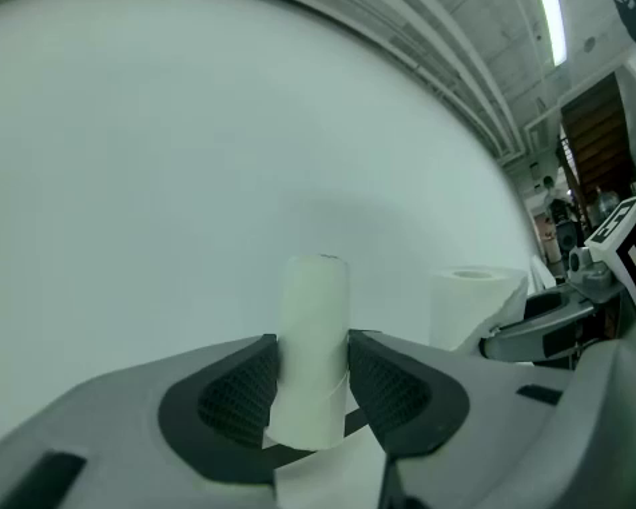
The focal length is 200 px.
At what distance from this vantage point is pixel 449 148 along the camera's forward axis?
87.5 cm

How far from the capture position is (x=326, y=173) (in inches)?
13.14

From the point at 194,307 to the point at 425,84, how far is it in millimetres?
2200

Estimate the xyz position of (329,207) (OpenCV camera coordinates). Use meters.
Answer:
(0.019, -0.074, 0.314)

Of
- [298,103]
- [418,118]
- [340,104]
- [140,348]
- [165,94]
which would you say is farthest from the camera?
[418,118]

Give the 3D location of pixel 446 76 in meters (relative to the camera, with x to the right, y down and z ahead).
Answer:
(1.208, -1.561, 1.260)

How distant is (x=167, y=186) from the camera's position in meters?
0.196

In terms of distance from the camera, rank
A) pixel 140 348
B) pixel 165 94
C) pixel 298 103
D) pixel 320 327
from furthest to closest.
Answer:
pixel 298 103
pixel 165 94
pixel 140 348
pixel 320 327

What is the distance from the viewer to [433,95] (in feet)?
4.412

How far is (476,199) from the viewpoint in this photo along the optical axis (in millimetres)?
845

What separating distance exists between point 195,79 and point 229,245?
323mm

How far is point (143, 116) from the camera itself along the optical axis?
189mm

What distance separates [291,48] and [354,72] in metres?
0.285

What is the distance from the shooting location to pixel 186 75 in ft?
0.778

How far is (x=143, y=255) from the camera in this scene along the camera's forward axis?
0.170 m

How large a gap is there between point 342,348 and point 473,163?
1.616 metres

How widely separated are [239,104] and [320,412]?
0.417 m

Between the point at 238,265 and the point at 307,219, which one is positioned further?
the point at 307,219

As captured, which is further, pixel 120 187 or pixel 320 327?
pixel 120 187

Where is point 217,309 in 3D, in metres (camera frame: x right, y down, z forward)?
(-0.107, 0.061, 0.200)

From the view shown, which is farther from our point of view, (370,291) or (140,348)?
(370,291)

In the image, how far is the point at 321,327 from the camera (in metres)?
0.114

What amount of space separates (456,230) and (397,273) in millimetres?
377
